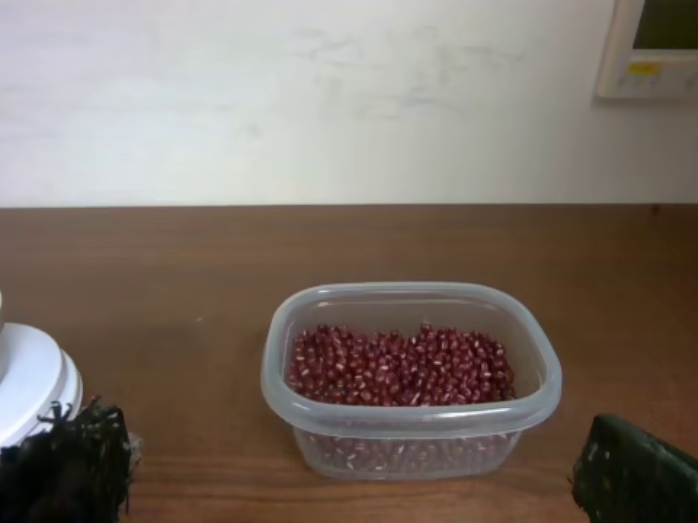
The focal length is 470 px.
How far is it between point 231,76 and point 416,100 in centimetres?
21.8

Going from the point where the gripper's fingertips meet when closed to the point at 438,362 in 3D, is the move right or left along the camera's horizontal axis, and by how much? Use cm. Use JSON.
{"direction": "right", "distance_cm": 5.5}

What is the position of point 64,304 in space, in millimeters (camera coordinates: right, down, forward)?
(-255, 39, 427)

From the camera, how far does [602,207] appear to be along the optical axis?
2.056ft

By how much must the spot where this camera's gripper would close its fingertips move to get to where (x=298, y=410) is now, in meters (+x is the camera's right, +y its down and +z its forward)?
(-0.026, 0.037, 0.132)

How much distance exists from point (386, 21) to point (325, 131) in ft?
0.465

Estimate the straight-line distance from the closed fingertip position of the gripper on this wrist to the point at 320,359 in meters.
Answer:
0.195

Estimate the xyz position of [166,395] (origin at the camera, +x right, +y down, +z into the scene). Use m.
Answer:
(-0.127, 0.094, 0.333)

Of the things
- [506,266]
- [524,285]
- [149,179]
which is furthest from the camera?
[149,179]

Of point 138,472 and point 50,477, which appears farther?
point 138,472

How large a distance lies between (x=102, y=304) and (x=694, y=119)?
716mm

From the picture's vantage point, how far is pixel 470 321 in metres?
0.318

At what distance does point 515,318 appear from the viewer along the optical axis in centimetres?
29.2

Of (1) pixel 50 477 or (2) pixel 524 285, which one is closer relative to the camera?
(1) pixel 50 477

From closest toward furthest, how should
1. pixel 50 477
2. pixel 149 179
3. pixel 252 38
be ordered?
pixel 50 477 < pixel 252 38 < pixel 149 179

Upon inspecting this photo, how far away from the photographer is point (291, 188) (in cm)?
61.5

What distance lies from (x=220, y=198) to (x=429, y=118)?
0.285 m

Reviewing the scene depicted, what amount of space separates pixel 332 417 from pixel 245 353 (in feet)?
0.541

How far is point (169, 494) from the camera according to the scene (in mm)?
268

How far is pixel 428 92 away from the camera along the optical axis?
1.839ft

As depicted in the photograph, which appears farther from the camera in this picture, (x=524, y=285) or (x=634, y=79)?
(x=634, y=79)

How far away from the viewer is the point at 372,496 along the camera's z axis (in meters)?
0.266

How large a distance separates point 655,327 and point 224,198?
1.640ft

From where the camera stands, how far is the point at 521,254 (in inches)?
20.15

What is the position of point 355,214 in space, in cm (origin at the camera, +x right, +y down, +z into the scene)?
(0.9, -6.0, 60.2)

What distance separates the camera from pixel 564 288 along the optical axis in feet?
1.490

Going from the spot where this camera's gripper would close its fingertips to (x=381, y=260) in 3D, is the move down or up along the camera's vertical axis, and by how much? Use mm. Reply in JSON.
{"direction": "up", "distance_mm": 35}
